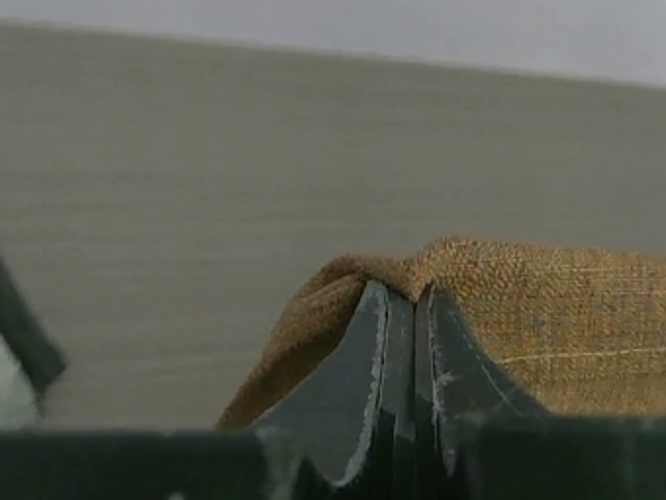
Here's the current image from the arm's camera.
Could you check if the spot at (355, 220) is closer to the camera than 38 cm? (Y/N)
N
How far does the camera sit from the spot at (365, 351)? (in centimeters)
10.5
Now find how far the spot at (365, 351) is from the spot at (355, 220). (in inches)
24.6
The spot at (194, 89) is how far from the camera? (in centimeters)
73.9
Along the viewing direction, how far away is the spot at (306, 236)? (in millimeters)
705
